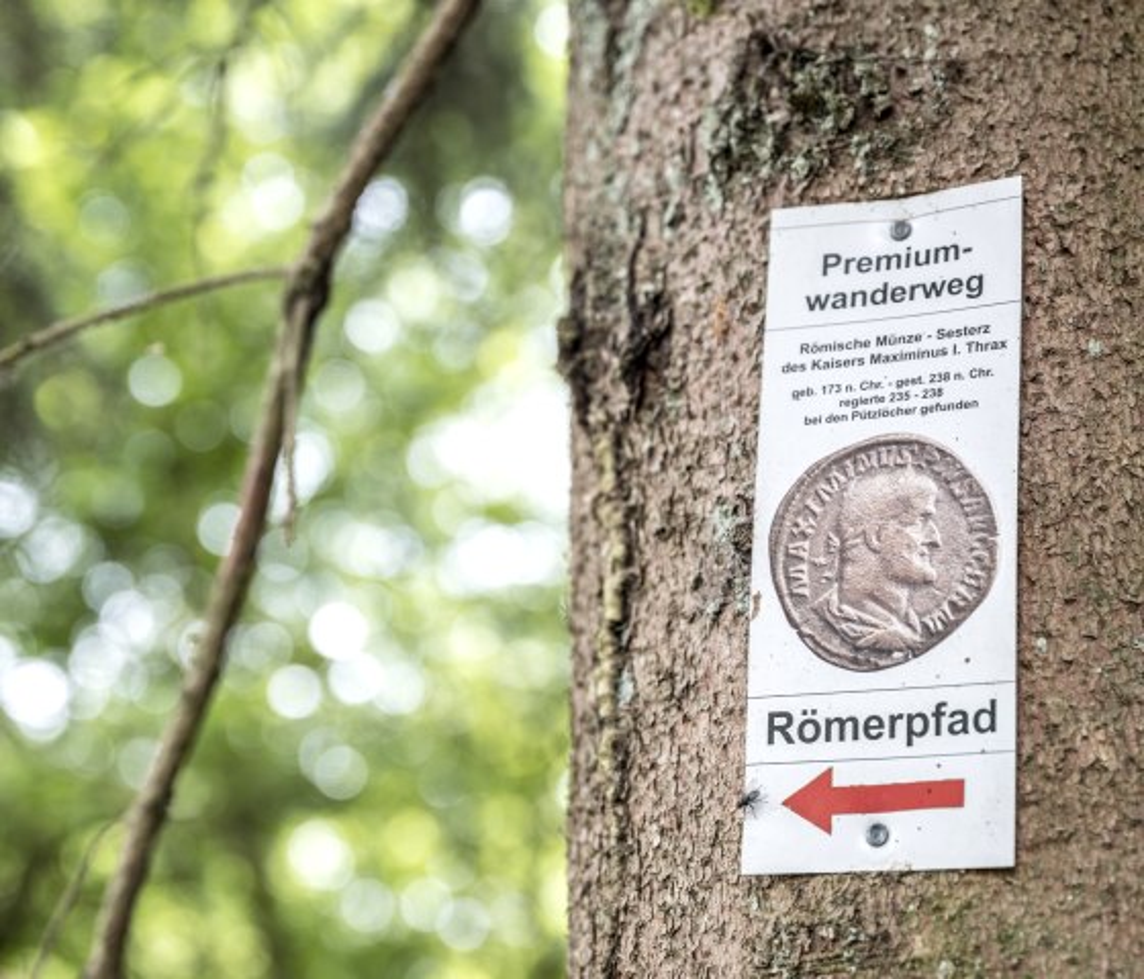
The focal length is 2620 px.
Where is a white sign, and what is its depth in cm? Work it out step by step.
Pixel: (889, 540)
Opposite edges: (871, 865), (901, 203)
Apparent size = sqrt((901 - 871)^2 + (865 - 203)^2) = 663 px
True size ≈ 19.0 cm
Distance from the camera = focal length * true size / apparent size = 2620 * 19.0 / 663 = 75.1 cm
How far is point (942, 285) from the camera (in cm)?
77.4
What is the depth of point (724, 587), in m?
0.772
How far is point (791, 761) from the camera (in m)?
0.737
